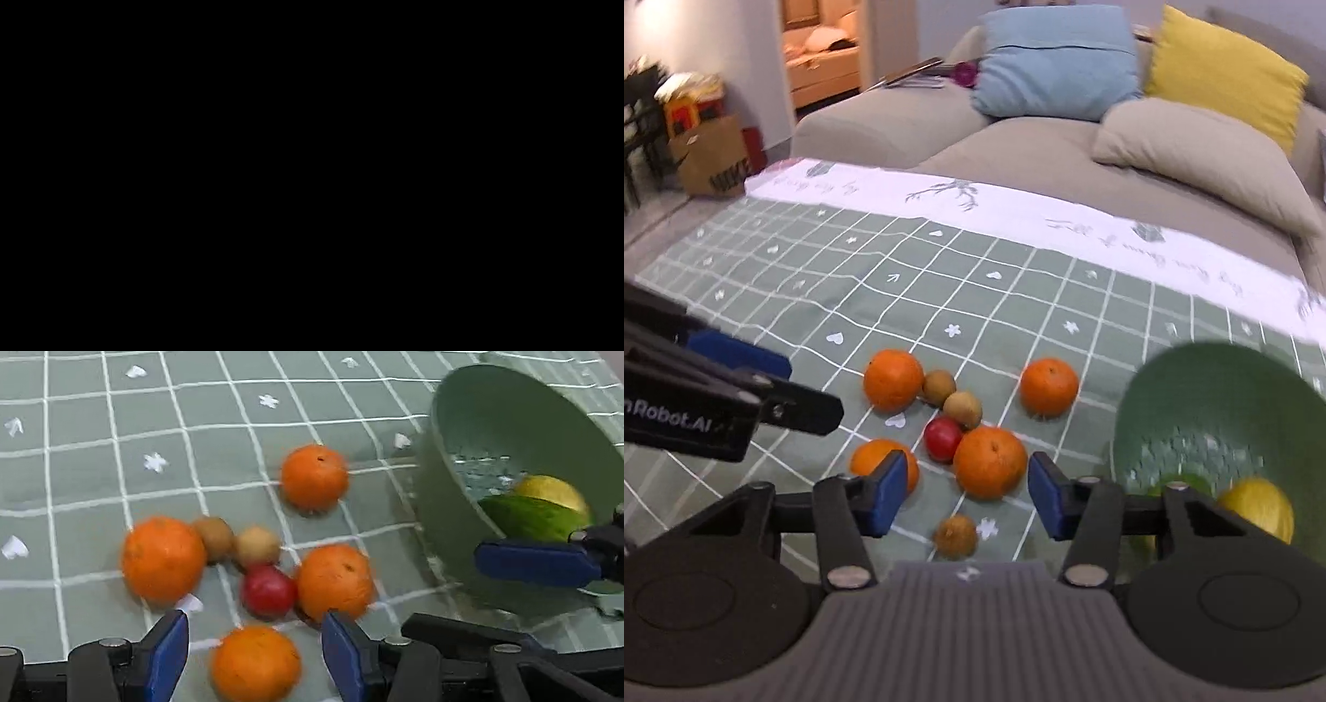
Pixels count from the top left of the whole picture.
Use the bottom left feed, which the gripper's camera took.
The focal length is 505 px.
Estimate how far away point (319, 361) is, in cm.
43.6
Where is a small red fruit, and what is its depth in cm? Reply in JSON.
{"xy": [267, 589], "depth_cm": 27.1}
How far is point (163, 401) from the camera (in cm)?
36.4
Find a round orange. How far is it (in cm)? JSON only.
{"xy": [255, 667], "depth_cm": 22.7}
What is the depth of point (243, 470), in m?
0.340
